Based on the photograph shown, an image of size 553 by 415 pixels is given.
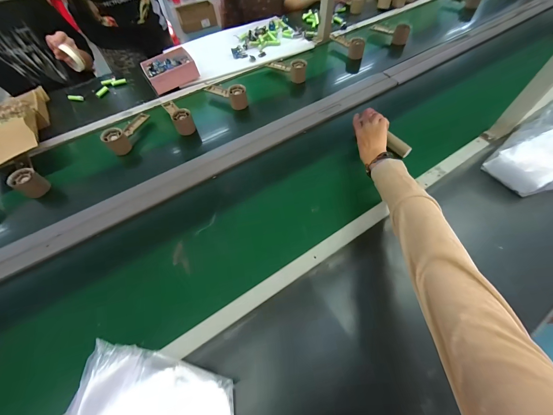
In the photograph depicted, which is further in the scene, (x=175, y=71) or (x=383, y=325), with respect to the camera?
(x=175, y=71)

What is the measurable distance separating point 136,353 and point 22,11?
1163mm

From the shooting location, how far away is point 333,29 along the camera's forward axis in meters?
1.030

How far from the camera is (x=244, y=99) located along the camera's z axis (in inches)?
29.83

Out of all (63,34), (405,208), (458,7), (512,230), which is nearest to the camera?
(405,208)

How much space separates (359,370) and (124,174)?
2.942 ft

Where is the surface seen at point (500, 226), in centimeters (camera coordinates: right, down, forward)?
(53.8, 4.5, 56.0)

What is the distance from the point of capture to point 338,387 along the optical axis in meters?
0.442

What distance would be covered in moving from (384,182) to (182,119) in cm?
57.4

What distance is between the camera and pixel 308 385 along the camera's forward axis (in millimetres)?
451

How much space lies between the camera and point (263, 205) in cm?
55.4

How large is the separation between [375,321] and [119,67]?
1387mm

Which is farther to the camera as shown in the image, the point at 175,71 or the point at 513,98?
the point at 175,71

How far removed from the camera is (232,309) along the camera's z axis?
0.458 meters

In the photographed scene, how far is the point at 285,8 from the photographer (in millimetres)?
1106

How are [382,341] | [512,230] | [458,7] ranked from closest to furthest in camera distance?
[382,341] → [512,230] → [458,7]

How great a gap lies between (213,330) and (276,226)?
24.4 centimetres

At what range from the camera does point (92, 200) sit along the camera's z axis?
73.8cm

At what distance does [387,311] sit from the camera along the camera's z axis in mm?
472

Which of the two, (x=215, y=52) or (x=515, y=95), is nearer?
(x=515, y=95)

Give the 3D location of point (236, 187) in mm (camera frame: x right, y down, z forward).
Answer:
(-101, -52, 592)

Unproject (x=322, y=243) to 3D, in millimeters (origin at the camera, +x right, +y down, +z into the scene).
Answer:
(98, 77, 500)

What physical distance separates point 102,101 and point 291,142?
0.721 metres
